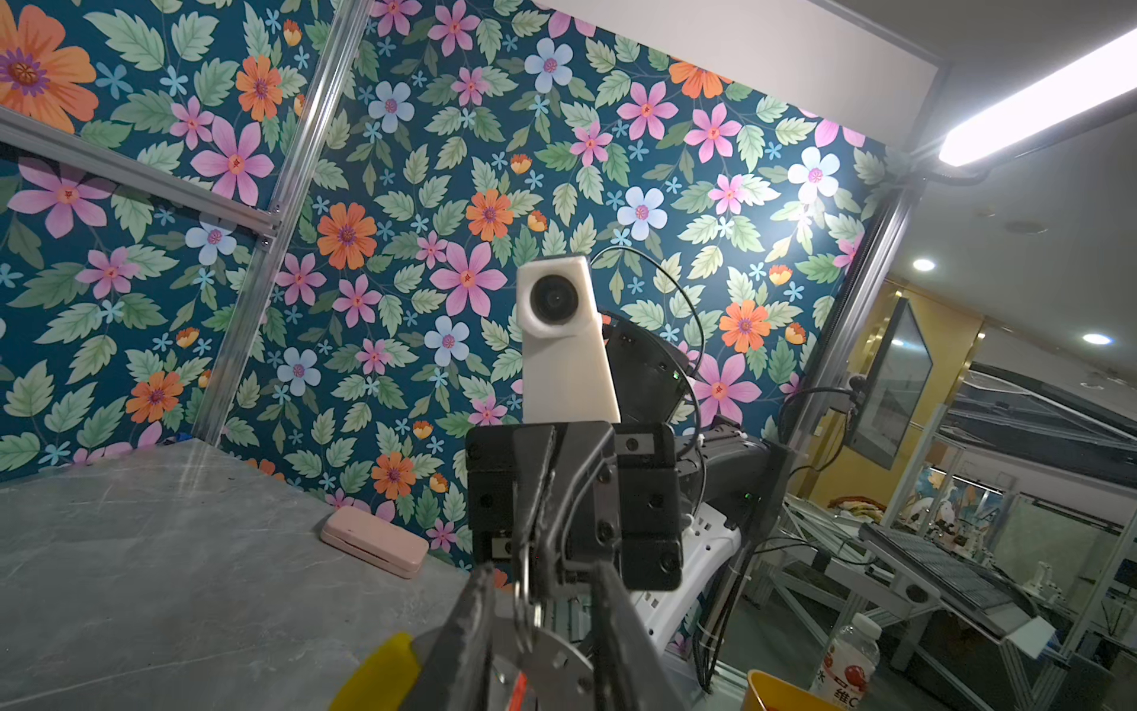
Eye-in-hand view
> If one arm comes in from the left edge of the photo and another from the right, which arm is nearer to the pink case seen at <353, 531>, right or left?
Left.
> Drag the pink case seen at <353, 531> horizontally toward the nearest side edge of the frame. Which of its sides is at the front, right or left?
Left.
